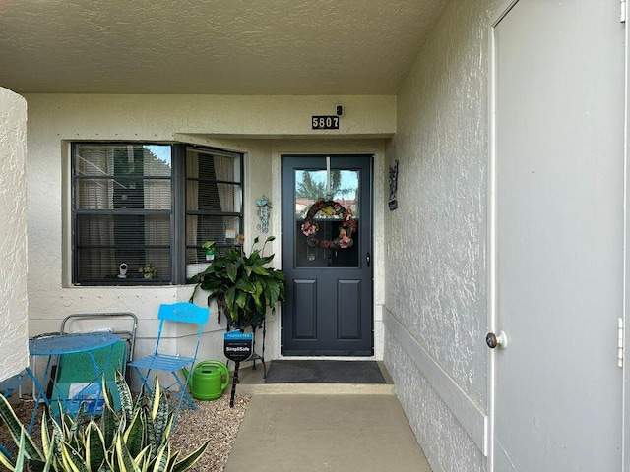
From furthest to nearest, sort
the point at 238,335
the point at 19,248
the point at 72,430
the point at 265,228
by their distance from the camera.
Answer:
the point at 265,228 → the point at 238,335 → the point at 72,430 → the point at 19,248

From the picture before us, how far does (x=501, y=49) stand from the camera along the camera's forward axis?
135cm

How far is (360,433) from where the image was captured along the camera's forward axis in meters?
2.54

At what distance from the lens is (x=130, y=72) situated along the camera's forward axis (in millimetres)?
2688

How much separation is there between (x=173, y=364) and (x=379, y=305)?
1.99 m

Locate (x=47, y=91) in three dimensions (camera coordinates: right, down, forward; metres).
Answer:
(-2.26, -1.22, 3.08)

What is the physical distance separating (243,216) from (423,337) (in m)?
2.13

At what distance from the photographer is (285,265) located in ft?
12.5

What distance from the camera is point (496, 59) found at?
139 cm

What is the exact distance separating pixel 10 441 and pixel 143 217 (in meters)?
1.81

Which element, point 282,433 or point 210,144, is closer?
point 282,433

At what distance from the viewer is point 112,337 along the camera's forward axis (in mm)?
2486

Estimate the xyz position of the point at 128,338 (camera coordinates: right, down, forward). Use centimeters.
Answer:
(-159, 87, 311)

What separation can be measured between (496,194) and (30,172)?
357cm

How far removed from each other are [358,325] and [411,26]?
2.73 metres

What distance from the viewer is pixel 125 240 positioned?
10.8 feet

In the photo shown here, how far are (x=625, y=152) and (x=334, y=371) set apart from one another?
3.05 metres

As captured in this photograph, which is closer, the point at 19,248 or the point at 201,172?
the point at 19,248

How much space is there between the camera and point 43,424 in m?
1.49

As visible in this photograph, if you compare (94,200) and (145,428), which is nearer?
(145,428)

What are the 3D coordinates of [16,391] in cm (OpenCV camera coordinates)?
(-244, 127, 298)

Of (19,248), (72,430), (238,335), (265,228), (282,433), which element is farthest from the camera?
(265,228)

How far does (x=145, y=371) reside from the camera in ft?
10.5
